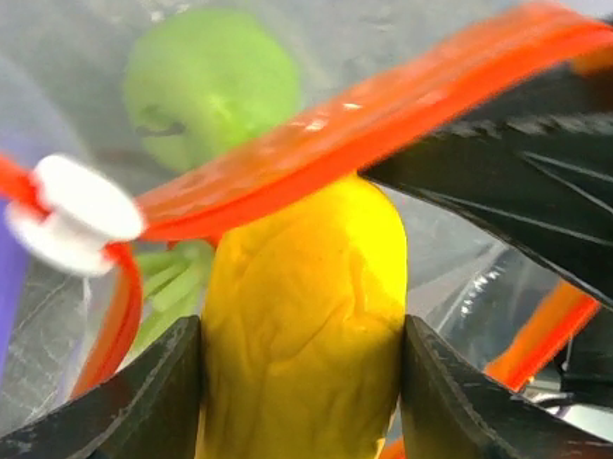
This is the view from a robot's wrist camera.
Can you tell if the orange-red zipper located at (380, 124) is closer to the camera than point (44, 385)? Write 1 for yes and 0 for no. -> 1
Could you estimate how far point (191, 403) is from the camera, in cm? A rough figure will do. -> 12 cm
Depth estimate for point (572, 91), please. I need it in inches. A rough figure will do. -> 4 in
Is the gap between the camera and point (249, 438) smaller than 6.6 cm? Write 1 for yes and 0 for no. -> 0
